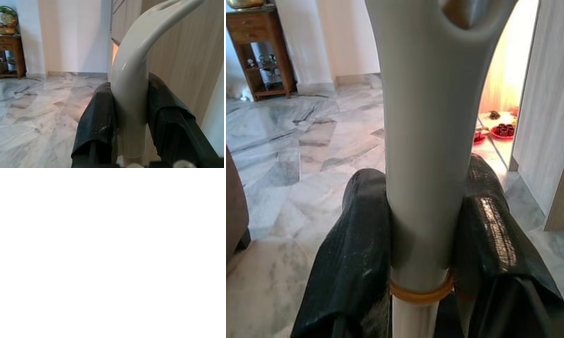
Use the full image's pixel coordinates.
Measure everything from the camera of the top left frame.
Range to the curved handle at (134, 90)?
6.9 centimeters.
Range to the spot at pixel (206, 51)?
65.8 centimeters.
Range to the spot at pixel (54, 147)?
102.3 centimeters.
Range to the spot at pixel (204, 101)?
75.8 centimeters.
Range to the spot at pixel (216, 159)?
6.4 centimeters.
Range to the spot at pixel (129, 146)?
8.4 centimeters.
